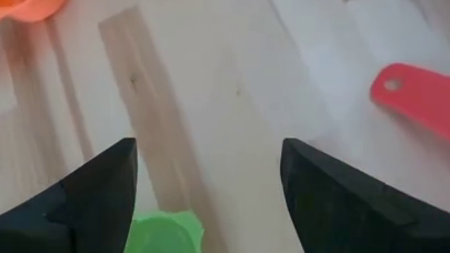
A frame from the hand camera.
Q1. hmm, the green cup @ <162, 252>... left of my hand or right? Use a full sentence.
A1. Relative to my fingers, the green cup @ <162, 252> is on my left.

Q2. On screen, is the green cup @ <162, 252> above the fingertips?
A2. No.

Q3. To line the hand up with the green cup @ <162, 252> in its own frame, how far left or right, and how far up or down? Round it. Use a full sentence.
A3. The sideways and vertical offset from the gripper's axis to the green cup @ <162, 252> is 2 cm left and 12 cm down.

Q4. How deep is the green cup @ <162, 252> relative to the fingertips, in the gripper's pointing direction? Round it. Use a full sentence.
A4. In the gripper's forward direction, the gap from the tips to the green cup @ <162, 252> measures 8 cm.

